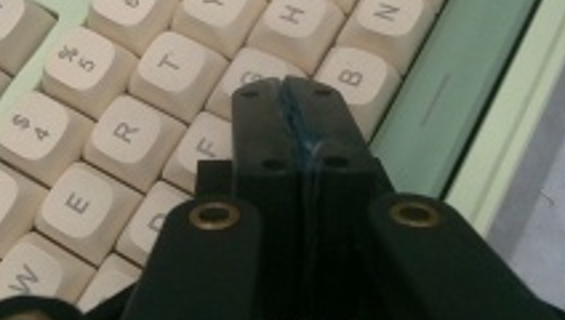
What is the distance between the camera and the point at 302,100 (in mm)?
102

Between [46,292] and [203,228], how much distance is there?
0.189 ft

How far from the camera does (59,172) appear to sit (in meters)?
0.13

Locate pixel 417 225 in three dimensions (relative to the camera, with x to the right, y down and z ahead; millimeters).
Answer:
(17, 9, 77)

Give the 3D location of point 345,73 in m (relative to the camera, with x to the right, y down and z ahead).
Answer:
(0.013, -0.019, 0.128)

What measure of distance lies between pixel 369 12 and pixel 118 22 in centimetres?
5.8

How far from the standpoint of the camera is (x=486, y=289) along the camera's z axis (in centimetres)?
6.5

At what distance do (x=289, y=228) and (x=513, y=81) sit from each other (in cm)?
7.4

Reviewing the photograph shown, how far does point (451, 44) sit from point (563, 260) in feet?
0.18

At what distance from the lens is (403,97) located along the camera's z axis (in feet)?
0.41

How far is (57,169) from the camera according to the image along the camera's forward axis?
0.12m

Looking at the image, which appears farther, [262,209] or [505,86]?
[505,86]

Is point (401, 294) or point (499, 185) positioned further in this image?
point (499, 185)

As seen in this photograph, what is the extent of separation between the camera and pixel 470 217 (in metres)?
0.12

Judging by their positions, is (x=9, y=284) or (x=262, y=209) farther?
(x=9, y=284)

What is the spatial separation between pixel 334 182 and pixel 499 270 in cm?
2.5

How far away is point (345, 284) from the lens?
88mm

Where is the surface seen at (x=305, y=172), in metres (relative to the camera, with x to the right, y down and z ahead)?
(0.003, 0.002, 0.086)

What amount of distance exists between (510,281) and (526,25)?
9.1 centimetres

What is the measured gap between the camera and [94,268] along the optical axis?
0.12 metres

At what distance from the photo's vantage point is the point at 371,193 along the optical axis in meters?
0.09
